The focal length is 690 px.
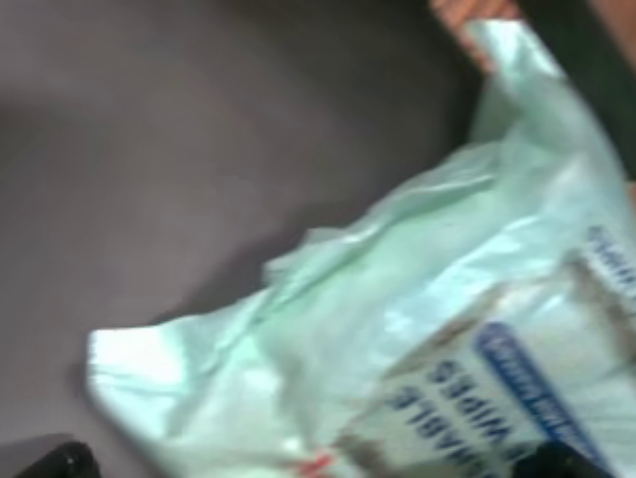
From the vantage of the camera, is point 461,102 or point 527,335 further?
point 461,102

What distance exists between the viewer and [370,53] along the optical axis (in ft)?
0.356

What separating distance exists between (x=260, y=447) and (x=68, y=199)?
4.3 cm

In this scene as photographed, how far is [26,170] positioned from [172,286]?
26 millimetres

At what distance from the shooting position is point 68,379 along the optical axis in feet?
0.319

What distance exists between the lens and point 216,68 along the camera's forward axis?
10.1 cm

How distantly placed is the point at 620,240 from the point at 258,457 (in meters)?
0.052

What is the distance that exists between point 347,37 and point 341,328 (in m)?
0.049

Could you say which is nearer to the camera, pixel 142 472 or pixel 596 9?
pixel 596 9

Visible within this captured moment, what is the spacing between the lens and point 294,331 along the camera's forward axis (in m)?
0.085

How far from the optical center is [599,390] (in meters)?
0.087

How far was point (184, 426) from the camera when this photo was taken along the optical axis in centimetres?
8.6

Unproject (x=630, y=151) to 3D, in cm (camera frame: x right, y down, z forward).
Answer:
(4.1, -1.2, 9.0)

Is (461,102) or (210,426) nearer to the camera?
(210,426)

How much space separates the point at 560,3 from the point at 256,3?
4.4 cm

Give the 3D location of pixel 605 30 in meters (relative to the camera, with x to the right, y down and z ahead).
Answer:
(0.033, -0.024, 0.079)

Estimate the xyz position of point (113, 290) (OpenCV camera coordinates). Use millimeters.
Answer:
(-29, 7, 98)

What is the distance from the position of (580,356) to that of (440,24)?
50mm

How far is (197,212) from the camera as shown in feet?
0.334

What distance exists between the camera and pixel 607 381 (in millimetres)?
87

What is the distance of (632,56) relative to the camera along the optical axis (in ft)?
0.261
